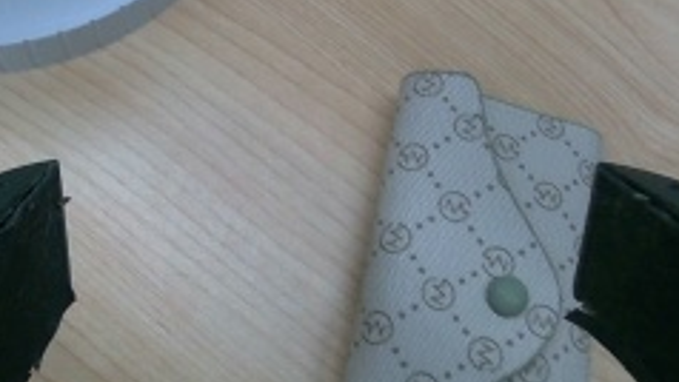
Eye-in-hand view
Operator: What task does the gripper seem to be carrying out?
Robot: Picking up the patterned pouch
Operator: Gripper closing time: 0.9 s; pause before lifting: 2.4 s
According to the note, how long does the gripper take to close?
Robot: The gripper takes 0.9 s to close.
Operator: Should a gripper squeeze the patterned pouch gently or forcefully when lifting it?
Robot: Gently
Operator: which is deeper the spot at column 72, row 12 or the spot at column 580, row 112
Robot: the spot at column 580, row 112
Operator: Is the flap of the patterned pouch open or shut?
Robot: The flap of the pouch is shut.
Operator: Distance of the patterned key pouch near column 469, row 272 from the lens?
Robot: roughly 0.166 m
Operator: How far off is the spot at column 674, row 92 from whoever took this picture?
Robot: roughly 0.230 m
